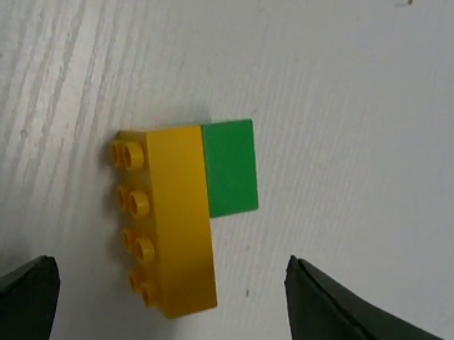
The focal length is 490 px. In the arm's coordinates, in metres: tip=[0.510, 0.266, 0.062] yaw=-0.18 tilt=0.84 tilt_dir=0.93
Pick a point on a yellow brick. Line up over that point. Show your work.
Yellow brick: at (167, 222)
Spot straight below the gripper: (156, 261)
Offset right in the picture ≈ 0.004 m
Offset up in the picture ≈ 0.013 m
Picture right, in the arm's axes = (cos(yaw), sin(yaw)) = (cos(-0.18), sin(-0.18)) = (0.984, -0.179)
Picture up, in the arm's axes = (-sin(yaw), cos(yaw)) = (0.179, 0.984)
Move = offset right × picture right + offset up × picture up = 0.004 × (0.984, -0.179) + 0.013 × (0.179, 0.984) = (0.006, 0.012) m
New position = tip + move = (0.510, 0.266) + (0.006, 0.012) = (0.516, 0.278) m
Distance to move = √(0.006² + 0.012²) = 0.013 m
Lined up before moving (within 0.02 m)? 0.013 < 0.02, so yes
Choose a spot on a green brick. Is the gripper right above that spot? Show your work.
Green brick: at (228, 167)
Spot straight below the gripper: (156, 261)
Offset right in the picture ≈ 0.025 m
Offset up in the picture ≈ 0.030 m
Picture right, in the arm's axes = (cos(yaw), sin(yaw)) = (cos(-0.18), sin(-0.18)) = (0.984, -0.179)
Picture up, in the arm's axes = (-sin(yaw), cos(yaw)) = (0.179, 0.984)
Move = offset right × picture right + offset up × picture up = 0.025 × (0.984, -0.179) + 0.030 × (0.179, 0.984) = (0.030, 0.025) m
New position = tip + move = (0.510, 0.266) + (0.030, 0.025) = (0.540, 0.291) m
Distance to move = √(0.030² + 0.025²) = 0.039 m
Lined up (within 0.02 m)? 0.039 ≥ 0.02, so no
